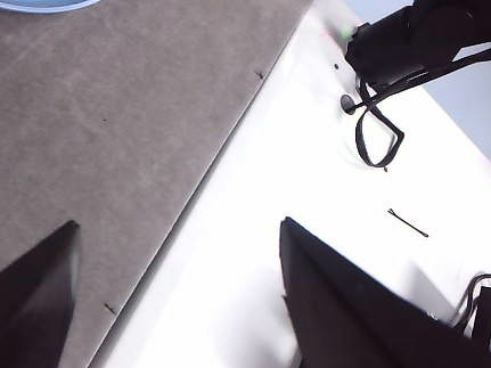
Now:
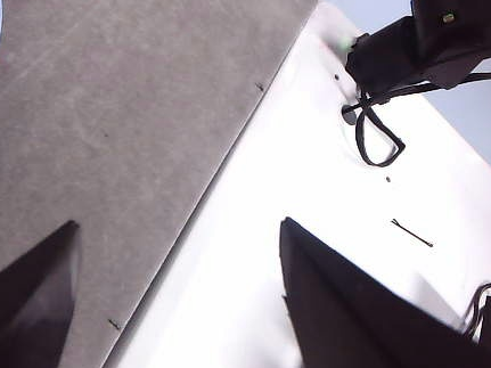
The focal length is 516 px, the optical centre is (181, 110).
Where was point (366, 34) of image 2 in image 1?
[366, 24]
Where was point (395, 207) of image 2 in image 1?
[392, 197]
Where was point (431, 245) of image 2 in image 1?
[427, 236]
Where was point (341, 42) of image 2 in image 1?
[341, 31]
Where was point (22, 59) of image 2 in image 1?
[20, 41]
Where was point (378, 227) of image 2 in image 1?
[374, 217]
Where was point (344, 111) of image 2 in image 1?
[343, 100]
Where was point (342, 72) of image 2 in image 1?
[342, 61]
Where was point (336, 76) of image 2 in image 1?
[336, 66]
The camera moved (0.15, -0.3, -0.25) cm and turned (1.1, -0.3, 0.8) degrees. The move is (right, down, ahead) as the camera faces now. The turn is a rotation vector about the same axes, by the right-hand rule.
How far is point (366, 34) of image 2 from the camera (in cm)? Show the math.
In image 1: (366, 24)
Lens distortion: small
Without the rotation = (366, 24) rotated by (-1.1, 0.3, -0.8) degrees = (367, 31)
Shift in y = 31 - 34 = -3 px, too small to triangulate
Estimated depth ≈ 51.8 cm
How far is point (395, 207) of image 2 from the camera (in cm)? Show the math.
In image 1: (392, 197)
Lens distortion: small
Without the rotation = (392, 197) rotated by (-1.1, 0.3, -0.8) degrees = (397, 204)
Shift in y = 204 - 207 = -3 px, too small to triangulate
Estimated depth ≈ 47.8 cm
